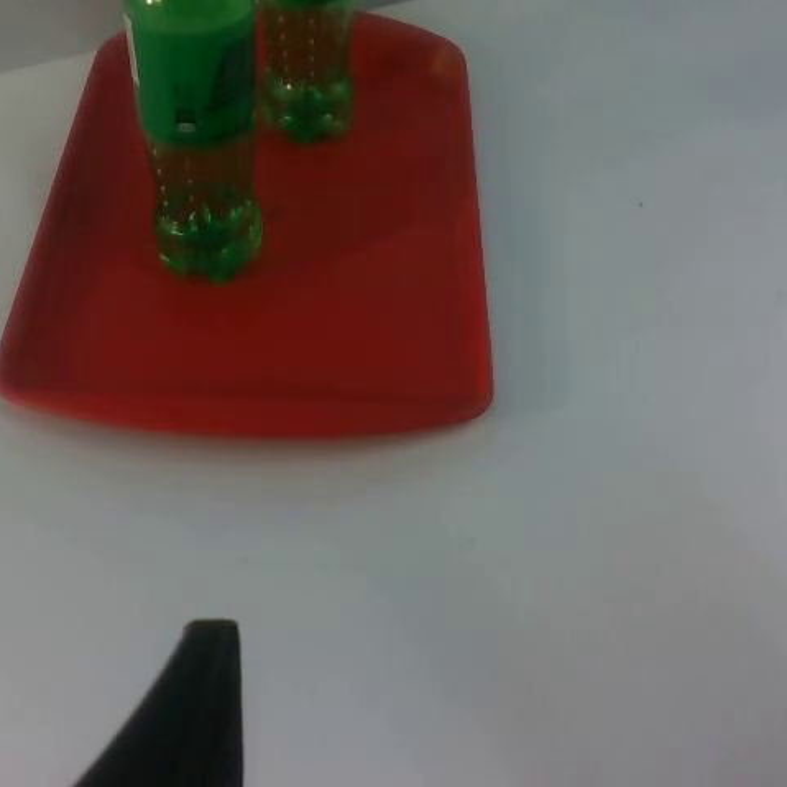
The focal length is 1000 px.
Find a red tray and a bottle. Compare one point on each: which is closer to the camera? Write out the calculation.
Red tray: at (350, 334), depth ~ 54.5 cm
Bottle: at (189, 43), depth ~ 45.4 cm
Comparison: 45.4 < 54.5
Answer: bottle
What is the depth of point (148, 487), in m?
0.484
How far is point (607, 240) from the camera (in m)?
0.595
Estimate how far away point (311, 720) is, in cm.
40.9
